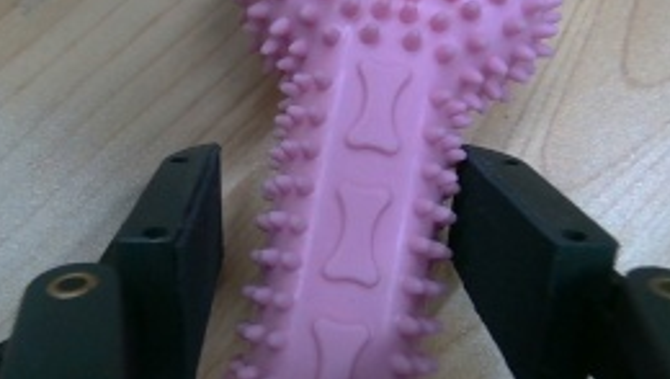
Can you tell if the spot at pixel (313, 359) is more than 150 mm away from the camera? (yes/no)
no

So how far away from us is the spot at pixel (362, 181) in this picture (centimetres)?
Looks like 7.9 cm.

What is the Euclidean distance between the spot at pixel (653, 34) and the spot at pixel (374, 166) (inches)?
About 3.3 in, straight-line.

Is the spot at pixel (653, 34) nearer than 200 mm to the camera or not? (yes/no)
yes

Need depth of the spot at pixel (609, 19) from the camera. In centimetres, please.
Its depth is about 12.6 cm.

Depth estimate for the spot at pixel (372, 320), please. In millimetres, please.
Approximately 75 mm.

